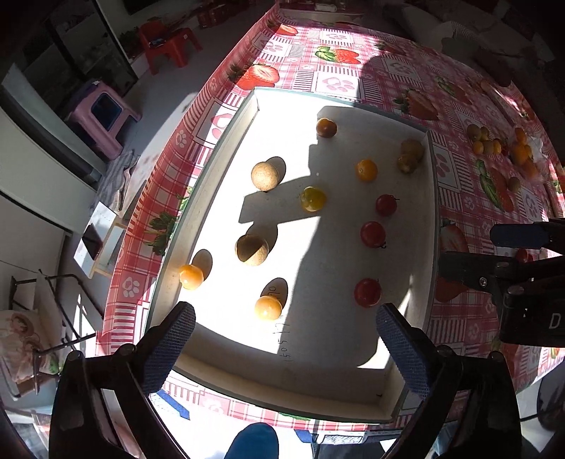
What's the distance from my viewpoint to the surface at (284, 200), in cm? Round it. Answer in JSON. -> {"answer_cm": 20}
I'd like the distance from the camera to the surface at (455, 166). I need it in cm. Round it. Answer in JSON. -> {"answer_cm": 21}
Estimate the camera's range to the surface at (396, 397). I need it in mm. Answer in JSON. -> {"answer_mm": 121}
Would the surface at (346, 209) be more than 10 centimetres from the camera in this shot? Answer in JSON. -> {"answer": true}
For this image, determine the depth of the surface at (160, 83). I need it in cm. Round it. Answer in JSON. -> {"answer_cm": 119}
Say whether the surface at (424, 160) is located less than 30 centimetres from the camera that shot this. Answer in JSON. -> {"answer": true}
